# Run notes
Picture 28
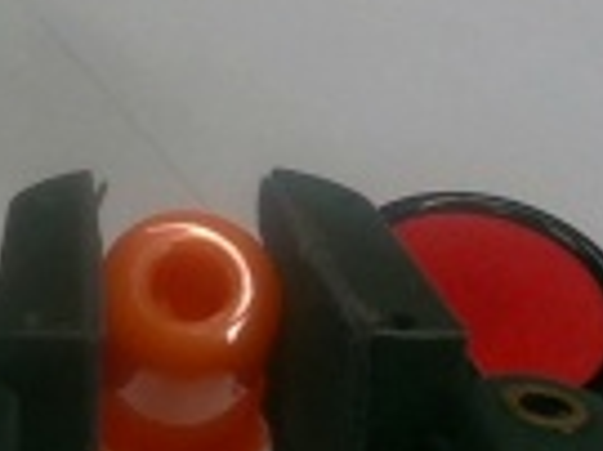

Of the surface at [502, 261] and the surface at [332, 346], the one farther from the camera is the surface at [502, 261].
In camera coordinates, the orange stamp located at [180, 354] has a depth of 9.2cm.
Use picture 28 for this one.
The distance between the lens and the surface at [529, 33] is 32.2cm.
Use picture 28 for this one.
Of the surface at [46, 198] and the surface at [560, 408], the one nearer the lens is the surface at [560, 408].
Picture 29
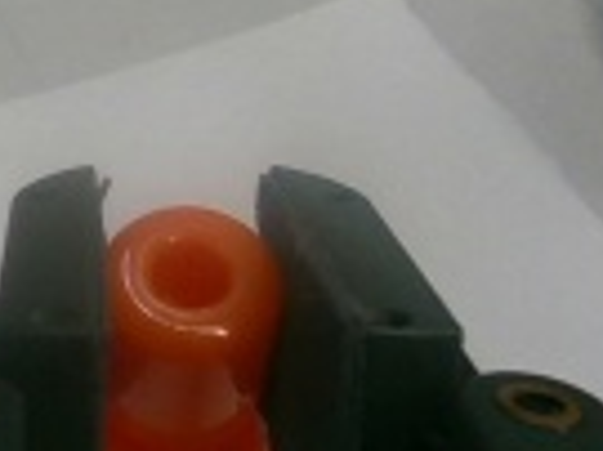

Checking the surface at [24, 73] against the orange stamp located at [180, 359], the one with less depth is the orange stamp located at [180, 359].
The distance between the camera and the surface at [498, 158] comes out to 15.2cm.
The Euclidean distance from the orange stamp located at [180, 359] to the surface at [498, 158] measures 8.1cm.
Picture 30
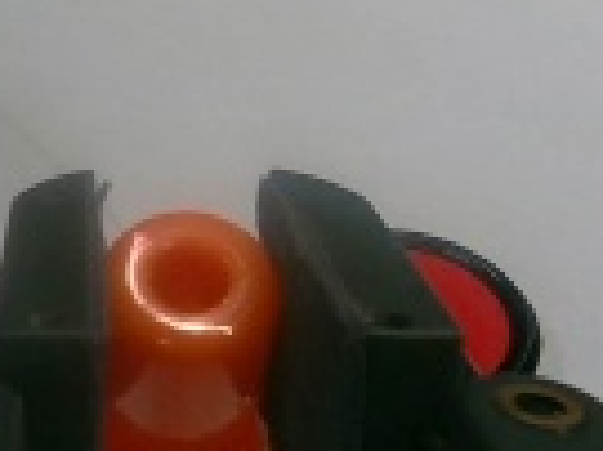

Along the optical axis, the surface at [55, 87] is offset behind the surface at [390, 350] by 28.9cm.
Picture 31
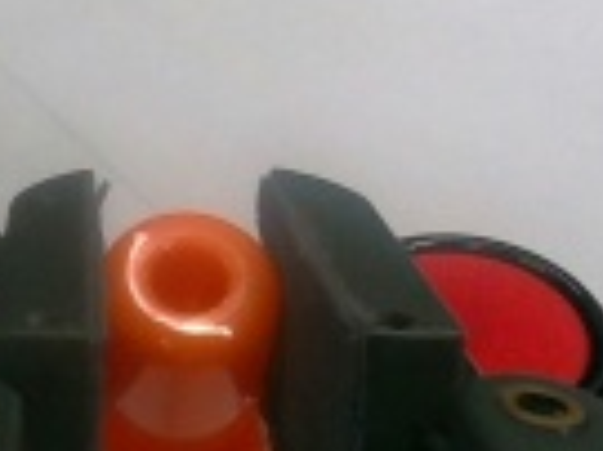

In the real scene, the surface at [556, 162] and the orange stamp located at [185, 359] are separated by 24.8cm, point to point.
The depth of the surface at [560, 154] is 32.6cm.
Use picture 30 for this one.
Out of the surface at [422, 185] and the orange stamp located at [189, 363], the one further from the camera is the surface at [422, 185].
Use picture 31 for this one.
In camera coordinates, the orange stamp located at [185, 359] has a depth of 9.2cm.
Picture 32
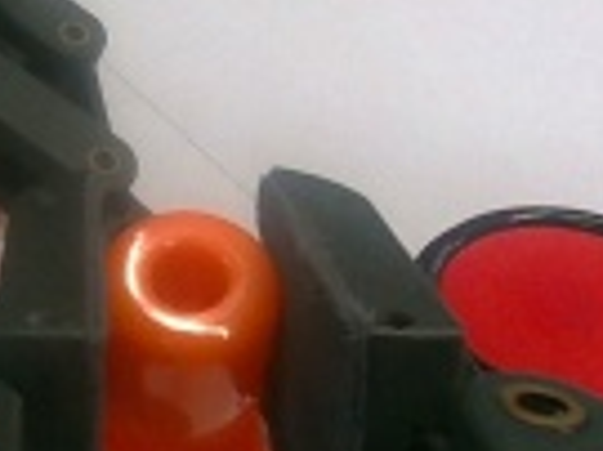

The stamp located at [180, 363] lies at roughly 8.8cm from the camera.
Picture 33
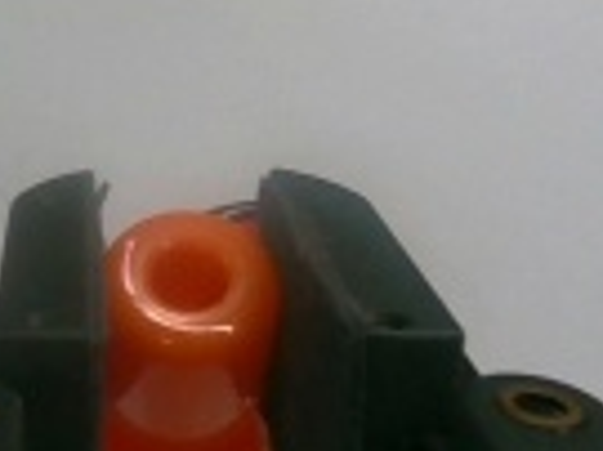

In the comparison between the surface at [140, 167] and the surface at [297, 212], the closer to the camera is the surface at [297, 212].
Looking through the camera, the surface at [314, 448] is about 8.3cm away.
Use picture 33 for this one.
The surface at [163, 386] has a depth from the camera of 9.1cm.
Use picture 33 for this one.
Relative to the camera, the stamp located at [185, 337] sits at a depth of 8.9cm.
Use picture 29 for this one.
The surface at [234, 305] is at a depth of 8.6cm.
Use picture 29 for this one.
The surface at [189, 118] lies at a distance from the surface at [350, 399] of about 8.1cm.
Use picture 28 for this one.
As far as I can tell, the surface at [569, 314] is 22.5cm from the camera.
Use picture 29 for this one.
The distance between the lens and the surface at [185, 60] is 15.4cm.
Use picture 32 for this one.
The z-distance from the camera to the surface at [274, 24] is 35.8cm.
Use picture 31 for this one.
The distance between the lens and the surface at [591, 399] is 7.7cm.
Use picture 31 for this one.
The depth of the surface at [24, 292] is 7.8cm.
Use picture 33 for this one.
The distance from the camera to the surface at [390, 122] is 32.6cm.
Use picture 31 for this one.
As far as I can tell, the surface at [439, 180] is 31.3cm from the camera.
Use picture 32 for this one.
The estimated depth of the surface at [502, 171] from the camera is 29.3cm.
